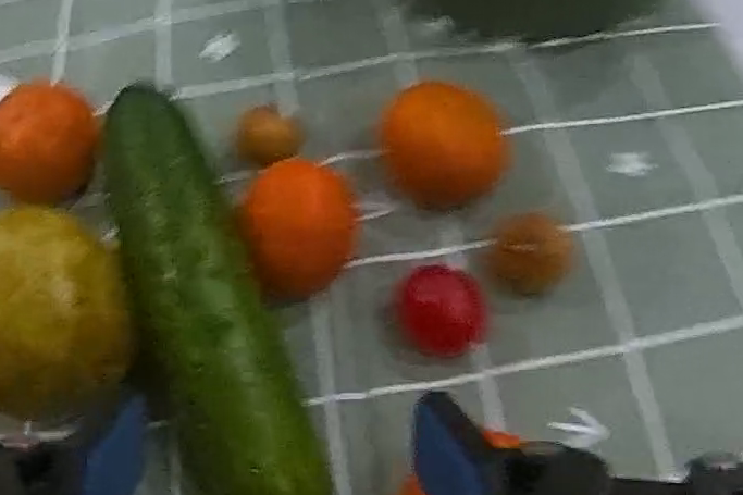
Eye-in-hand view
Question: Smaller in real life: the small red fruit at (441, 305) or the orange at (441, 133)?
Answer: the small red fruit

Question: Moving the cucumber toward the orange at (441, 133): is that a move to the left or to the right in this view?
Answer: right

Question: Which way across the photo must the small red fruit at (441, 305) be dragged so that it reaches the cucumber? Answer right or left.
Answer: left

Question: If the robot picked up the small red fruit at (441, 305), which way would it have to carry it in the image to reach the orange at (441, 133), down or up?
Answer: up

